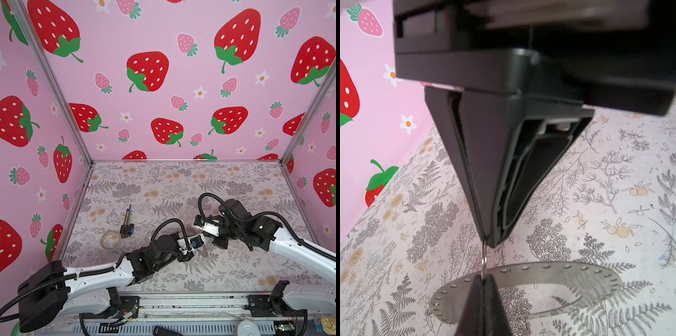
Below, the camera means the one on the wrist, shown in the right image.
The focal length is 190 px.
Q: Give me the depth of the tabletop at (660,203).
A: around 0.241 m
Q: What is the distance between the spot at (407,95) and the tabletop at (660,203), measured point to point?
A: around 0.709 m
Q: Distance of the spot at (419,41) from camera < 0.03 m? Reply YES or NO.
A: NO
